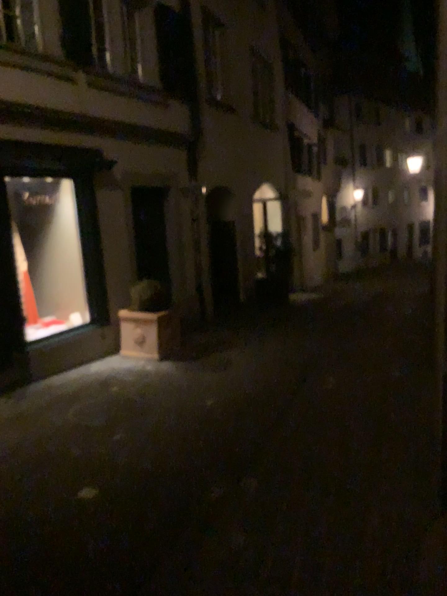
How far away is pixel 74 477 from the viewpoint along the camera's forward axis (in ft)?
10.0

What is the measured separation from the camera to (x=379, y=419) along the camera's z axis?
12.1 feet

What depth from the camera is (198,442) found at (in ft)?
11.5

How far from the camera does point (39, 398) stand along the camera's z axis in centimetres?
451

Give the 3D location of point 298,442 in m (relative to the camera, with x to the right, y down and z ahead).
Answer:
(0.51, 1.02, 3.42)

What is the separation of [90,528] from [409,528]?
1.55 meters

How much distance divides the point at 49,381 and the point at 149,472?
2.28 meters

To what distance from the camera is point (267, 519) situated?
2555 mm

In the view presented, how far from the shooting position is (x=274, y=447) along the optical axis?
3381mm

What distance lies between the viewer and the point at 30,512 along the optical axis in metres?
2.70

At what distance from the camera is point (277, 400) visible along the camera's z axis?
4.28m

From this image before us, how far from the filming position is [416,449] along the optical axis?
125 inches

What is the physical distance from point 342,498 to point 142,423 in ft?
5.64

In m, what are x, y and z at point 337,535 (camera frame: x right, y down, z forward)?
(0.54, 1.14, 2.36)

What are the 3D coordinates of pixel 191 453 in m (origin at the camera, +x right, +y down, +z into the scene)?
(-0.21, 1.06, 3.32)
